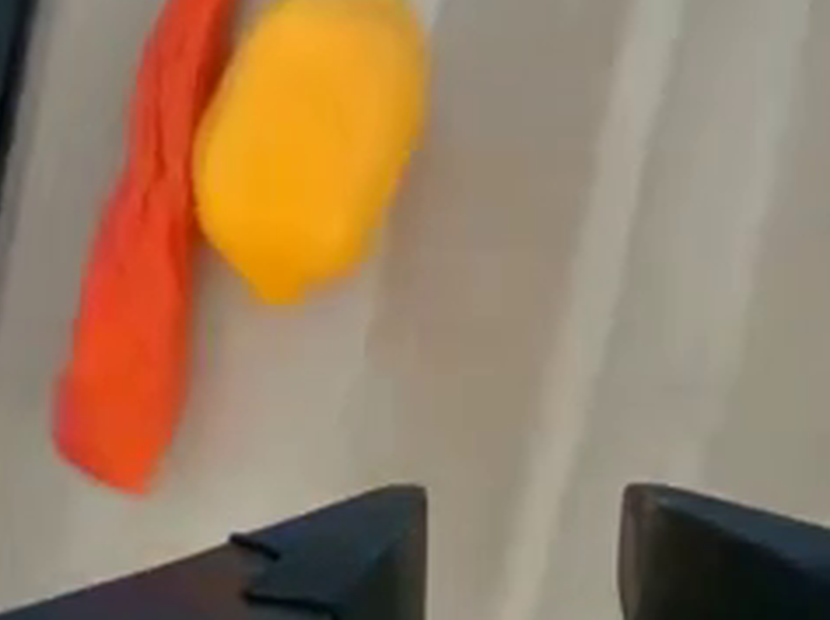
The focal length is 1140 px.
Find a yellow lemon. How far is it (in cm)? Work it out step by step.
Pixel: (313, 124)
Opposite edges: (218, 86), (402, 172)
Apparent size = √((402 − 218)² + (172 − 86)²) = 203 px
Physical size ≈ 4.5 cm
Depth = focal length × physical size / apparent size = 1140 × 4.5 / 203 = 25.3 cm
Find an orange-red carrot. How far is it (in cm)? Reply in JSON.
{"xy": [117, 380], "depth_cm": 26.3}
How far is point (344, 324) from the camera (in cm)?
29.1
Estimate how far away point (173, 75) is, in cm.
27.1
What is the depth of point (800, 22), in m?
0.291
